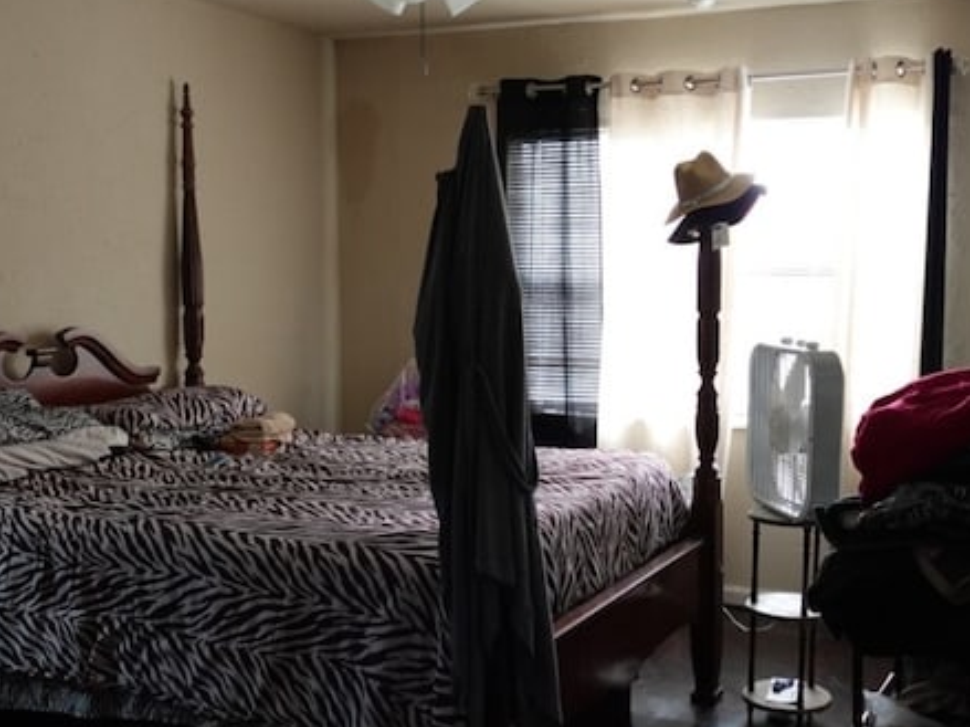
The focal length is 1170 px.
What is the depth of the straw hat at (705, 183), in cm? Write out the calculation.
Edges: (672, 205), (753, 182)
Physical span: about 27.5 cm
Apparent span = sqrt((753 - 672)^2 + (205 - 182)^2) = 84 px
Depth = focal length * physical span / apparent span = 1170 * 27.5 / 84 = 383.0 cm
